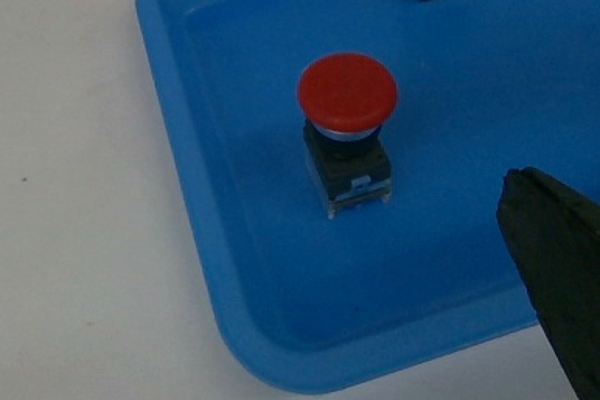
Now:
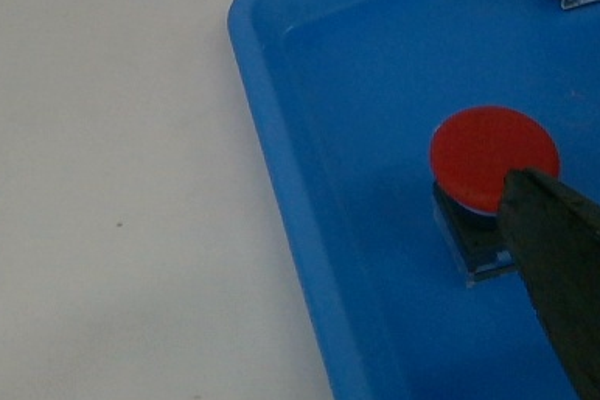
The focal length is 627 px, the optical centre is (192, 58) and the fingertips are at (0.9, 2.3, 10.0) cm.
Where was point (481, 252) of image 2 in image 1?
[337, 180]
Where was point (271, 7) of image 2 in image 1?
out of view
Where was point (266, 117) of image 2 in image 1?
[167, 84]
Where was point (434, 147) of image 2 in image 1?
[303, 84]
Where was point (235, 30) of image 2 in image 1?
[142, 7]
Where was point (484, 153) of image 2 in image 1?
[341, 87]
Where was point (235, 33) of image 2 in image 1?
[141, 10]
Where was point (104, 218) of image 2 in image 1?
[10, 174]
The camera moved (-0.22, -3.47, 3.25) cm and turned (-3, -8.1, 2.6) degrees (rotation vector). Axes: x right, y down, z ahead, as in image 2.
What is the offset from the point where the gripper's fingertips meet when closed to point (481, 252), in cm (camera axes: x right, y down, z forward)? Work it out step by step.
Match in image 1: (337, 180)
Lens distortion: small
Without the rotation = (337, 180) rotated by (3, 8.1, -2.6) degrees = (437, 142)
Disparity in y = 142 - 252 = -110 px
Pixels from centre = 142 - 58 = 84 px
Depth = (focal length · move down - pixels from centre · move ahead) / disparity = (627 · (-3.47) - 84 · 3.25) / (-110) = (-2175.69 - 273) / (-110) = -2448.69 / (-110) = 22.3 cm
Right of the camera = (x - centre x) · depth / focal length = (481 - 192) · 22.3 / 627 = 10.3 cm
Down from the camera = (y - centre y) · depth / focal length = (252 - 58) · 22.3 / 627 = 6.9 cm
From the fingertips = (right, down, depth) - fingertips = (10.3, 6.9, 22.3) - (0.9, 2.3, 10.0) = (9.4, 4.6, 12.3) cm
Between the fingers? no
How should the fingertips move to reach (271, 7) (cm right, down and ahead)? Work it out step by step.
Match in image 1: out of view, so can't triangulate
Depth ≈ 34.8 cm
Right of the camera = (x - centre x) · depth / focal length = (271 - 192) · 34.8 / 627 = 4.4 cm
Down from the camera = (y - centre y) · depth / focal length = (7 - 58) · 34.8 / 627 = -2.8 cm
From the fingertips = (right, down, depth) - fingertips = (4.4, -2.8, 34.8) - (0.9, 2.3, 10.0) = (3.5, -5.1, 24.8) cm
Between the fingers? no
